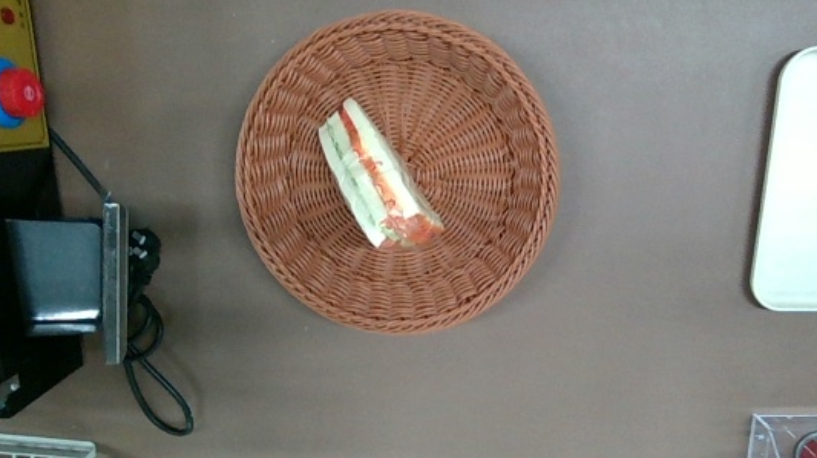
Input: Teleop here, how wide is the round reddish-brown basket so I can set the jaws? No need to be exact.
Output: 29 cm
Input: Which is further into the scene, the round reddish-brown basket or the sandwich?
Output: The round reddish-brown basket
